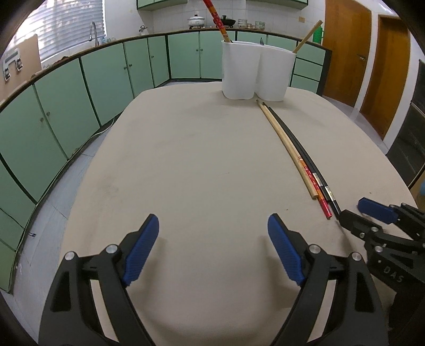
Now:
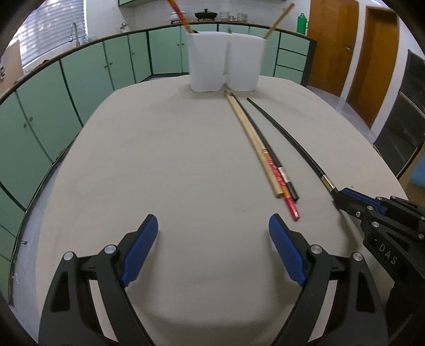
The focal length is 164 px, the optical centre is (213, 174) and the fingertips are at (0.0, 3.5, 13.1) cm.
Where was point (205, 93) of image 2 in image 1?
[238, 101]
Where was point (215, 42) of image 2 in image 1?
[250, 53]
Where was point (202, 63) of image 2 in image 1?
[236, 72]
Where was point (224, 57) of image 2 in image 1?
[257, 68]
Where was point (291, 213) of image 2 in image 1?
[324, 213]
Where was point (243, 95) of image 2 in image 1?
[273, 104]
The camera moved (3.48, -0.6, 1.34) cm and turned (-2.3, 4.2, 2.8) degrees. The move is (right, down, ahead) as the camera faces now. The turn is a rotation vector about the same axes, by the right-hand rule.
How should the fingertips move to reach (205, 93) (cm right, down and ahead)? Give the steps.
Match in image 1: (238, 101)
Lens distortion: too large to triangulate
Depth by eye ≈ 28.1 cm
Right of the camera ≈ -1.4 cm
Down from the camera ≈ -15.2 cm
Offset = (right, down, depth) - fingertips = (-1.4, -15.2, 28.1) - (0.0, 3.5, 13.1) = (-1.4, -18.7, 15.0) cm
Would closing now pinch that exact spot? no
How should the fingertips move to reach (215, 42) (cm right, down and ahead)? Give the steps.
Match in image 1: (250, 53)
Lens distortion: too large to triangulate
Depth by eye ≈ 20.5 cm
Right of the camera ≈ 0.4 cm
Down from the camera ≈ -21.6 cm
Offset = (right, down, depth) - fingertips = (0.4, -21.6, 20.5) - (0.0, 3.5, 13.1) = (0.4, -25.1, 7.4) cm
Would closing now pinch that exact spot? no
